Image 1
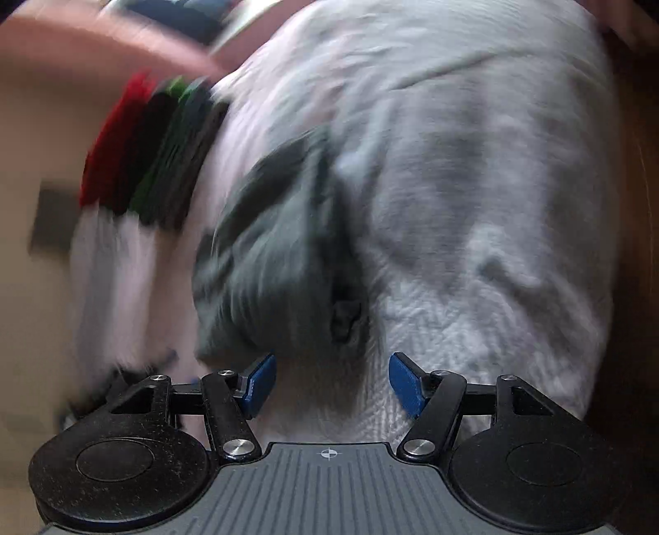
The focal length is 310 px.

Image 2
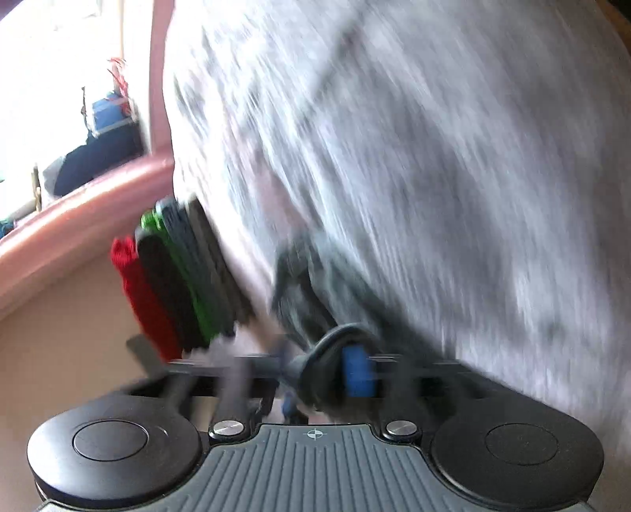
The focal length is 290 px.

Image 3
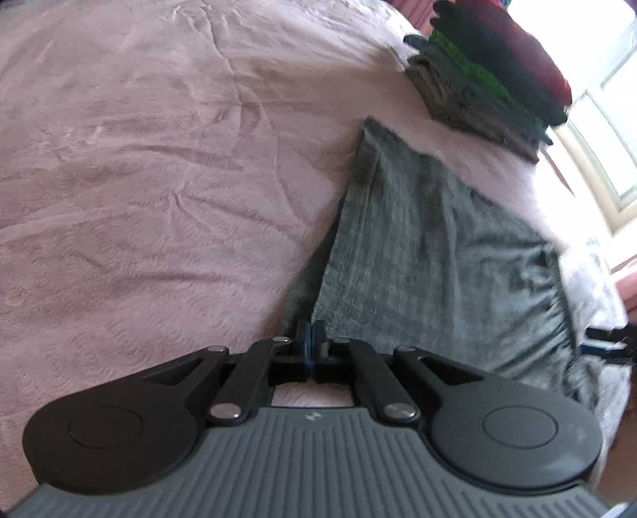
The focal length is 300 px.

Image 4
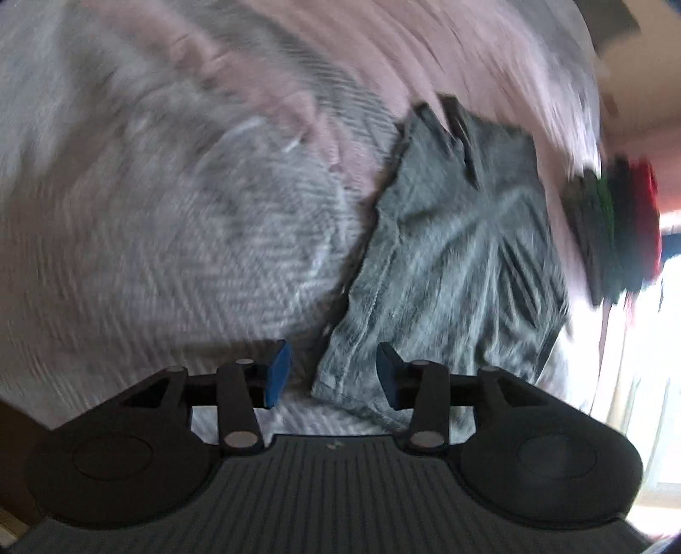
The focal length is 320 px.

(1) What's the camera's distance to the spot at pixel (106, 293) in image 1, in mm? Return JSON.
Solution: {"result_mm": 1119}
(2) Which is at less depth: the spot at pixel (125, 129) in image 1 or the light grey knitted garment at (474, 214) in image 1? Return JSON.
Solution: {"result": "light grey knitted garment at (474, 214) in image 1"}
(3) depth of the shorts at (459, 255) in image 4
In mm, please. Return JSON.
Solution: {"result_mm": 281}
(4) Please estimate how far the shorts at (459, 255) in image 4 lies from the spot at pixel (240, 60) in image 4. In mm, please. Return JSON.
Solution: {"result_mm": 248}
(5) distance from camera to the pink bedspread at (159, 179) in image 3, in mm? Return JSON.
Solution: {"result_mm": 200}
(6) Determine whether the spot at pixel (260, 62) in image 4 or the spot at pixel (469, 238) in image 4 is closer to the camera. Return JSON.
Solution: {"result": "spot at pixel (260, 62) in image 4"}
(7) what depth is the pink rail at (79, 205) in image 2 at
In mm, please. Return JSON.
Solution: {"result_mm": 1065}
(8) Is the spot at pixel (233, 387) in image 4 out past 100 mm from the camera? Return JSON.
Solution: {"result": false}
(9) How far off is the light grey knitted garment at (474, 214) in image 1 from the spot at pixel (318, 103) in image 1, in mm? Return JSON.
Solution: {"result_mm": 213}
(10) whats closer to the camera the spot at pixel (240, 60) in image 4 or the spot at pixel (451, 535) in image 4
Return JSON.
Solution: {"result": "spot at pixel (451, 535) in image 4"}
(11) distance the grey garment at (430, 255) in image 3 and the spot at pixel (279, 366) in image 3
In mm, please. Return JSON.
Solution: {"result_mm": 192}
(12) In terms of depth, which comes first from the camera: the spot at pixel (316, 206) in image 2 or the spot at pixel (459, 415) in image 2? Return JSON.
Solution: {"result": "spot at pixel (459, 415) in image 2"}
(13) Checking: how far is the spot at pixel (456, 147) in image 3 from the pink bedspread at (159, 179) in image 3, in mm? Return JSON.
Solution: {"result_mm": 405}
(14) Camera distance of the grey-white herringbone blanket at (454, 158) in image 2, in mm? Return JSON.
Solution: {"result_mm": 85}
